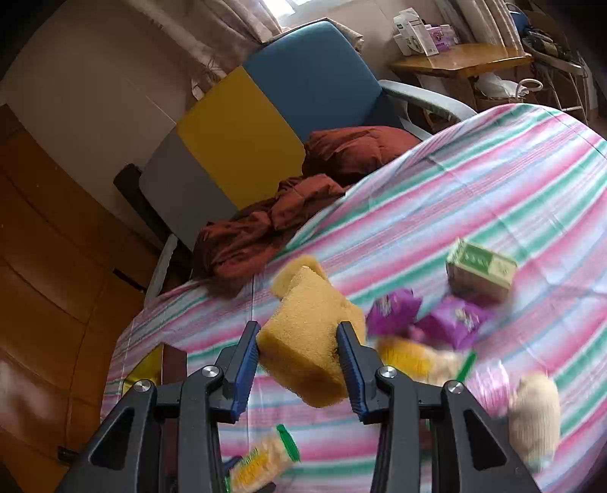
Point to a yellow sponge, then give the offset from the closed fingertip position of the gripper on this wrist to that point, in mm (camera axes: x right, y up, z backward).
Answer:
(307,348), offset (3, -2, 27)

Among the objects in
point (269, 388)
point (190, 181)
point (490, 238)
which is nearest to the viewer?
point (490, 238)

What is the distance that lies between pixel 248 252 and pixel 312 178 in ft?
0.598

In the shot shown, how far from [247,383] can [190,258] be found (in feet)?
3.987

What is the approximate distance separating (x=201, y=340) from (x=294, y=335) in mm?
342

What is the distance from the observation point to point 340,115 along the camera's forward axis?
0.686 meters

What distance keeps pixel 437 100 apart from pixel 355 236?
1.520ft

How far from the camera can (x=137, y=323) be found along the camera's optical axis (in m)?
0.696

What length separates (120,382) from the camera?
56.4cm

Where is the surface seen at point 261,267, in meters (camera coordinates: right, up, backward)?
(-0.057, -0.003, -0.366)

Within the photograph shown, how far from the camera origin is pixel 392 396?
6.2cm

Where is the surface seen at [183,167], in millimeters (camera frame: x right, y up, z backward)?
(-484, 414, -834)

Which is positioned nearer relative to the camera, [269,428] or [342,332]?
[342,332]

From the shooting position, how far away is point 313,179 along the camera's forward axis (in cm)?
41.4

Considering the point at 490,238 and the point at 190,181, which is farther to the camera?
the point at 190,181

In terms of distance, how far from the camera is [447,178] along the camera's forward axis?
0.263 m

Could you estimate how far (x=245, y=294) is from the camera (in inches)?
14.87

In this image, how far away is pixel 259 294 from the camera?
1.171 ft
